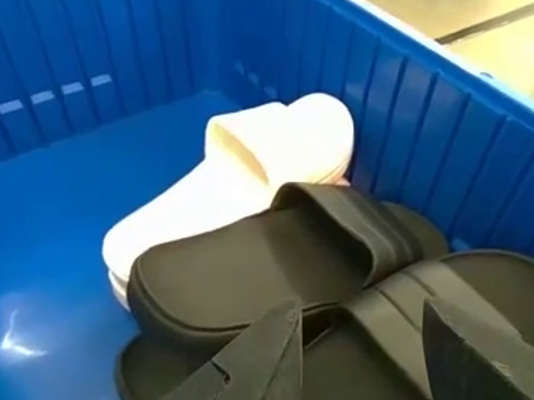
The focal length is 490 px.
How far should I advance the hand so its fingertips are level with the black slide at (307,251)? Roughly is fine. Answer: 233 mm
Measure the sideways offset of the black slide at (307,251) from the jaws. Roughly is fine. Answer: 25 mm to the left
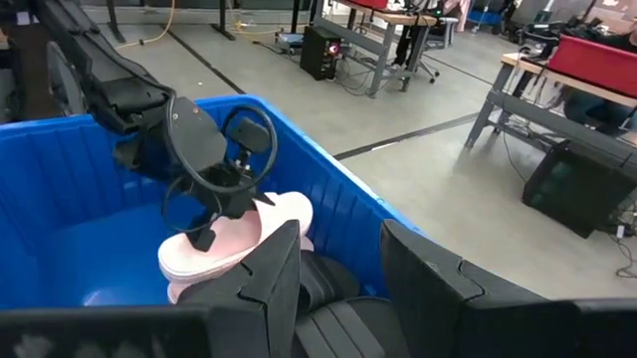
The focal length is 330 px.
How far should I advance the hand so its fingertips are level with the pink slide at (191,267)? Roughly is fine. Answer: 255 mm
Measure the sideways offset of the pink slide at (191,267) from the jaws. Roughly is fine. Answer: 172 mm to the left
